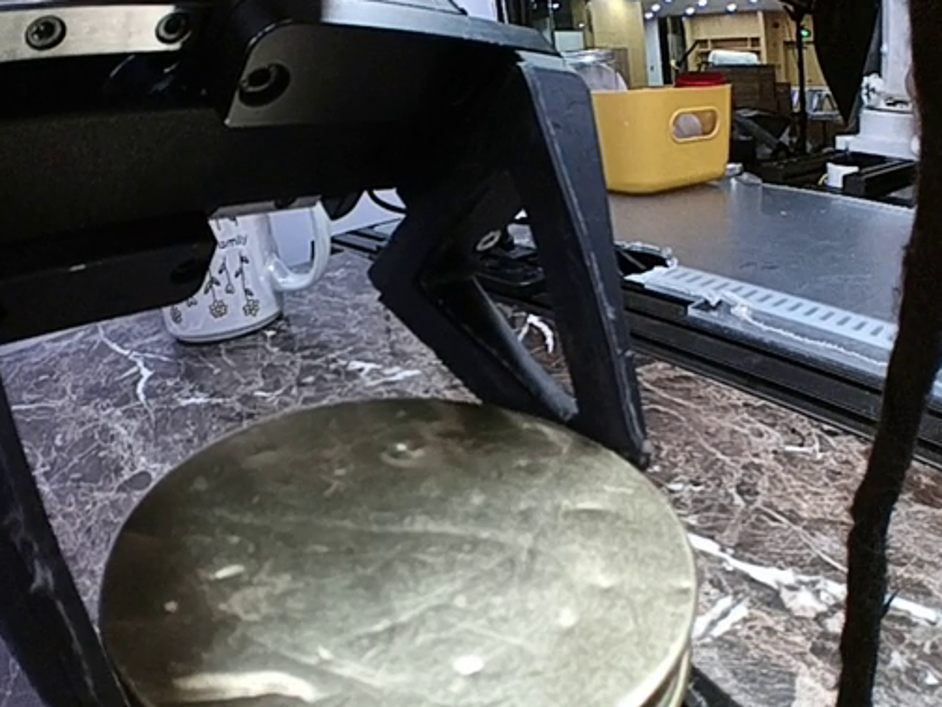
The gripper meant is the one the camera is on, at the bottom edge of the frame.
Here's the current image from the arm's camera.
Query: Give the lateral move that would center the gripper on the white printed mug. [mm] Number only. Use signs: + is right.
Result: -102
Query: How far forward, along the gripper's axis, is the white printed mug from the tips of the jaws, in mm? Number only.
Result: 320
